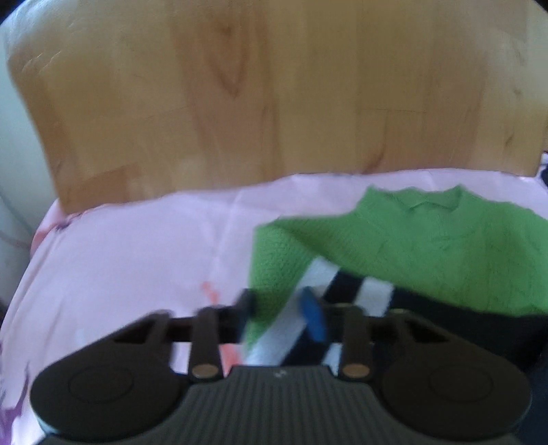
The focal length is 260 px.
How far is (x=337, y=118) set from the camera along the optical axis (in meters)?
0.244

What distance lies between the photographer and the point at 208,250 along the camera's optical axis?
0.218 metres

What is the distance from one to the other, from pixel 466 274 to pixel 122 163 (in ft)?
1.191

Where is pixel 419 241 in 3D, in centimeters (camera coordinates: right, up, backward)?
(11.0, -0.5, -18.7)

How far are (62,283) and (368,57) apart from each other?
0.387 metres

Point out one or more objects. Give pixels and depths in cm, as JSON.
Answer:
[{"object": "wooden table", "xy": [274, 96], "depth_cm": 22.7}, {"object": "pink cloth", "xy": [137, 260], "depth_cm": 21.5}, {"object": "small green knit sweater", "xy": [428, 253], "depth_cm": 17.9}]

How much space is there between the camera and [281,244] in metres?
0.177

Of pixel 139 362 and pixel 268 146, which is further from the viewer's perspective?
pixel 268 146

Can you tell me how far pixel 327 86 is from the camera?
220mm

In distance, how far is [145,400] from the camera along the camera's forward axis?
43 mm

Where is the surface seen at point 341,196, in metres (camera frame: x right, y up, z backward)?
(0.059, 0.040, -0.253)

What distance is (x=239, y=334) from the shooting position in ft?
0.327

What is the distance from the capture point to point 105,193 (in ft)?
0.903

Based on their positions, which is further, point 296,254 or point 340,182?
point 340,182

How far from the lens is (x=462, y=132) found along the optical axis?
239 mm

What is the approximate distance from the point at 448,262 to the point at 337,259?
9.0 cm

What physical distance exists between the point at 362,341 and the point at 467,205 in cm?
21.3
